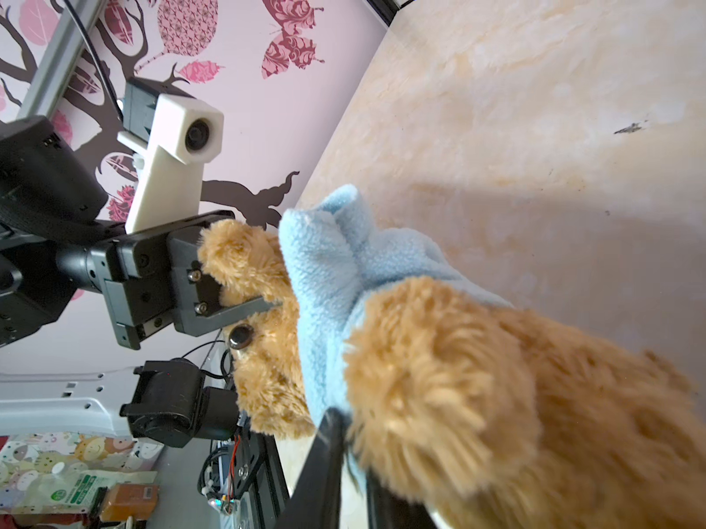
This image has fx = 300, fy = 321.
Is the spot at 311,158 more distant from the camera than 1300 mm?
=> no
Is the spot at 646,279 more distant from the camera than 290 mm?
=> no
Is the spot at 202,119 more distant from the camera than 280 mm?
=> no
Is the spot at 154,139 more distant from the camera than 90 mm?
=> yes
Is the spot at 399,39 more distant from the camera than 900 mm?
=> no
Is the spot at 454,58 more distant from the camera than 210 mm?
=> yes
